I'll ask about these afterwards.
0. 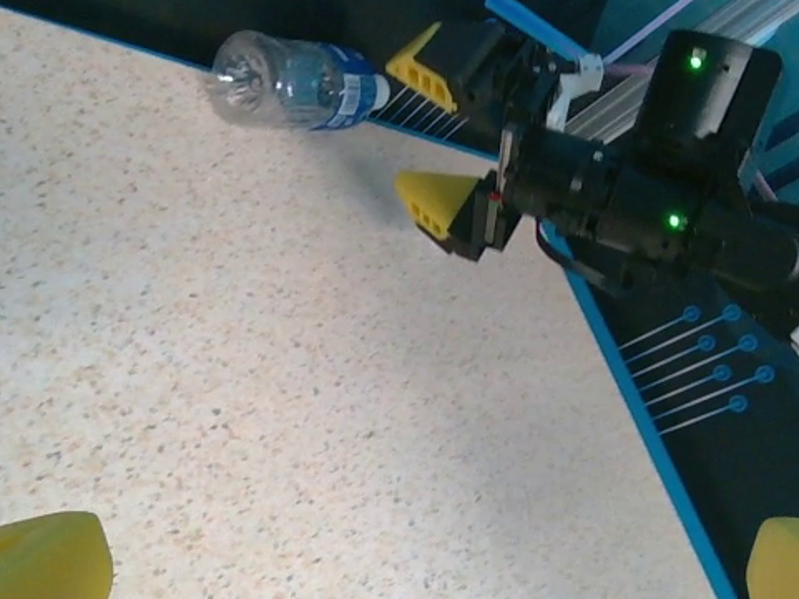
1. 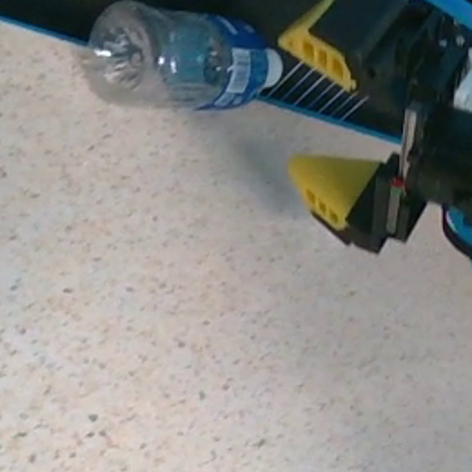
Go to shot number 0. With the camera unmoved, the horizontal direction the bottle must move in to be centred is right.
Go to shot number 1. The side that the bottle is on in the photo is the left.
